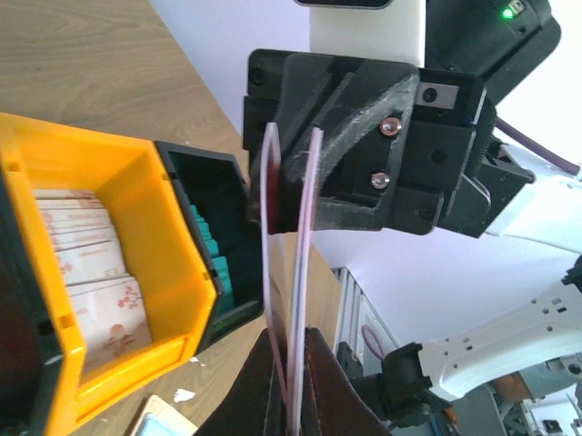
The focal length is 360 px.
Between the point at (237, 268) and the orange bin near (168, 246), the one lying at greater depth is the point at (237, 268).
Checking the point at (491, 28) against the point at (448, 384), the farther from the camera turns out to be the point at (448, 384).
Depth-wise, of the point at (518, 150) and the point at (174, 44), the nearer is the point at (518, 150).
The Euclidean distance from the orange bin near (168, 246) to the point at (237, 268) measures 13.3 cm.
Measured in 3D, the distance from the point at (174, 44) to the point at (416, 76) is 55.4 cm.
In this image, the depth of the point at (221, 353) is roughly 37.0 cm.
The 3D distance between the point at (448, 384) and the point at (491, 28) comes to 39.4 cm.
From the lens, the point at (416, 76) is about 12.6 cm away.
